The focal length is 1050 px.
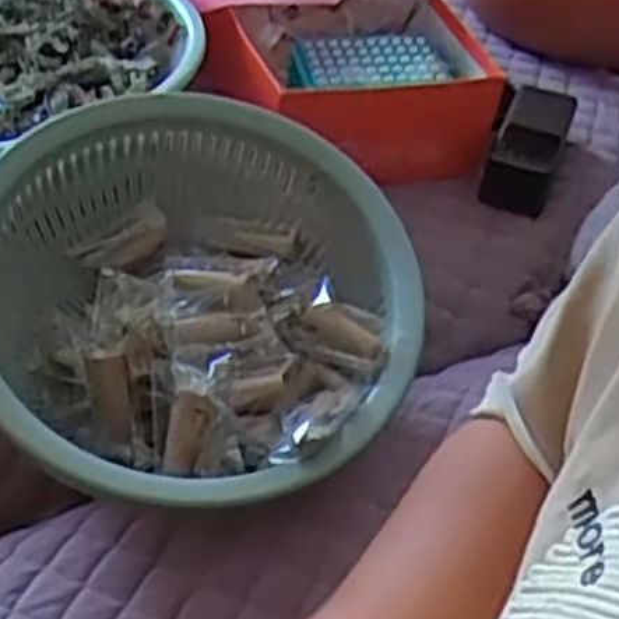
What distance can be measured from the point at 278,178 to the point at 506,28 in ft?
1.469

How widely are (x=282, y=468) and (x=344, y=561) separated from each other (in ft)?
0.237

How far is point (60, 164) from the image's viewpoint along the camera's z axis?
668 millimetres

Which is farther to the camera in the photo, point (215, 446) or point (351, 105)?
point (351, 105)

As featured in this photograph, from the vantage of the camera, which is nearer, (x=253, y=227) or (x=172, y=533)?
(x=172, y=533)

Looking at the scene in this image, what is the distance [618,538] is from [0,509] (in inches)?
19.15

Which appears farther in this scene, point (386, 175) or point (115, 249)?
point (386, 175)

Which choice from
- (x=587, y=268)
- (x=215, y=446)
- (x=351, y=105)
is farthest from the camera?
(x=351, y=105)

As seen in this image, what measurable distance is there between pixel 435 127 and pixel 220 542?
0.381m

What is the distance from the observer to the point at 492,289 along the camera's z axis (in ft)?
2.607

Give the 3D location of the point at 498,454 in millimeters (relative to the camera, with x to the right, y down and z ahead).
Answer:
(69, 53, 388)

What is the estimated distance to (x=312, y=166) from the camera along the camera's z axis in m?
0.702

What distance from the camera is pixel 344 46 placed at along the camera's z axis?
871 millimetres

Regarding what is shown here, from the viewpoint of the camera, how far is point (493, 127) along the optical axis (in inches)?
33.62

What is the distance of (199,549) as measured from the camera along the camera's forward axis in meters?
0.603

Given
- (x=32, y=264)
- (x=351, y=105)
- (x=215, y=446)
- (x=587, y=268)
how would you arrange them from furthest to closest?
(x=351, y=105), (x=32, y=264), (x=215, y=446), (x=587, y=268)

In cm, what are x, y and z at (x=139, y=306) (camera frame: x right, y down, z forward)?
(-10.6, -0.2, 64.5)

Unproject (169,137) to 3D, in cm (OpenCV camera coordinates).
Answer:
(-9.3, -11.5, 69.3)

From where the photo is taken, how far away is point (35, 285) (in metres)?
0.671

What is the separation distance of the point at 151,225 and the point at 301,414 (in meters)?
0.196

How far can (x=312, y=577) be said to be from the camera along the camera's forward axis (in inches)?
23.49

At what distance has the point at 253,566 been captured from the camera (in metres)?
0.597

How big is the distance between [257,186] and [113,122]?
0.362 feet
